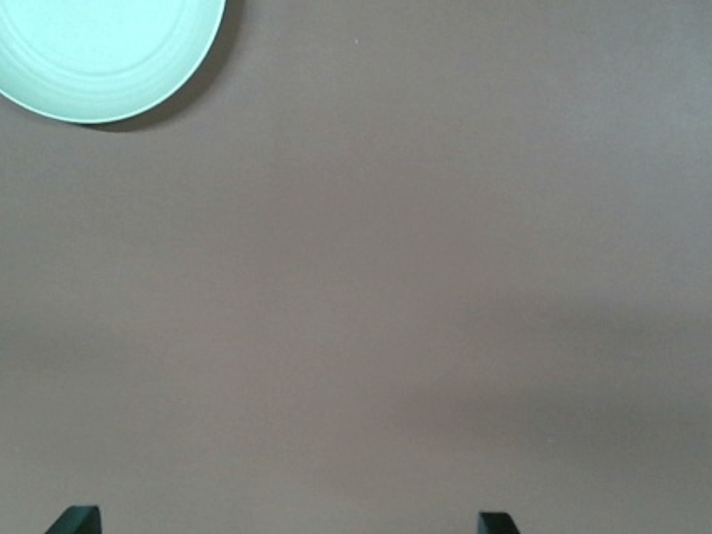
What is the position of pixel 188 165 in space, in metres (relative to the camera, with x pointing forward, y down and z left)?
(0.523, -0.083, 0.137)

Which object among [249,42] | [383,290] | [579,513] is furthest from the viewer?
[579,513]

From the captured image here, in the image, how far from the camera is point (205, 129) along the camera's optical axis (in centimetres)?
51.7

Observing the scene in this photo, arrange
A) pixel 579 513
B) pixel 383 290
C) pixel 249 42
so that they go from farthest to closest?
pixel 579 513, pixel 383 290, pixel 249 42

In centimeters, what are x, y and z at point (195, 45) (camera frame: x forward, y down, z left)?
(49.2, -17.0, 12.4)

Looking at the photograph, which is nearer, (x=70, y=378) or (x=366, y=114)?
(x=366, y=114)

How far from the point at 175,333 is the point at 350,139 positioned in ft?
0.737

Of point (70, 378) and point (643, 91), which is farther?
point (70, 378)

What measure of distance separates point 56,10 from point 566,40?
39.7 centimetres

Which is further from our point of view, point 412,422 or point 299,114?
point 412,422

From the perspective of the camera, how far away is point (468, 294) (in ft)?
1.782

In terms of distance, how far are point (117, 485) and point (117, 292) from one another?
0.187 metres

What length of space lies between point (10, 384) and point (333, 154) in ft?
1.172

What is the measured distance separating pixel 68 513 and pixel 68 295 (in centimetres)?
44.6

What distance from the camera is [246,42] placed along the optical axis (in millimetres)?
504

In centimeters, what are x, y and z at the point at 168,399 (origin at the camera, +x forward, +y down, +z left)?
(56.4, 11.9, 16.8)

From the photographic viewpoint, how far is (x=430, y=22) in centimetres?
50.0

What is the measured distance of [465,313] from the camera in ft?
1.792

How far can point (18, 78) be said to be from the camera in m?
0.495

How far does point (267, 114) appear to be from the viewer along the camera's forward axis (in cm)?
51.5

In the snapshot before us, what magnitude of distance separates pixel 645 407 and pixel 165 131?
474mm

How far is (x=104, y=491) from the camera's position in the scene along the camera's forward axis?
583 millimetres

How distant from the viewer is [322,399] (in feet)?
1.846
